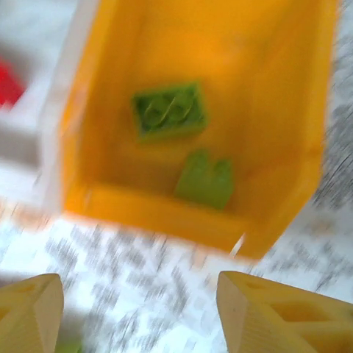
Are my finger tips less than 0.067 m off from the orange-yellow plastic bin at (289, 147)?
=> No.
